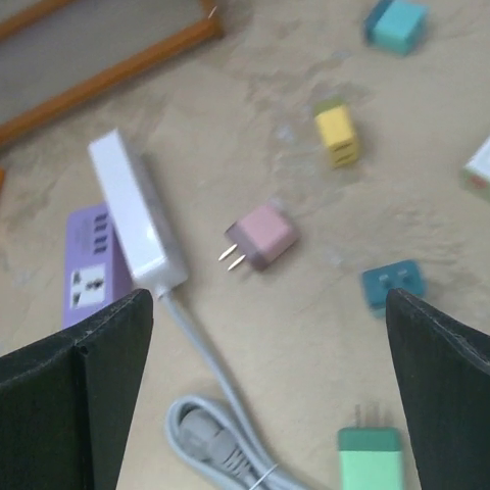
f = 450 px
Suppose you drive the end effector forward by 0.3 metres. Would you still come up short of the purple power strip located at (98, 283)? no
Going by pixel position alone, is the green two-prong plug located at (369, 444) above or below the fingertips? The green two-prong plug located at (369, 444) appears below the fingertips in the image.
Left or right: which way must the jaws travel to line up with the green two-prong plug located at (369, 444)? Compared with the jaws, the green two-prong plug located at (369, 444) is off to the right.
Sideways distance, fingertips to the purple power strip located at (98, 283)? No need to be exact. The side offset from the fingertips to the purple power strip located at (98, 283) works out to 6 inches to the left.
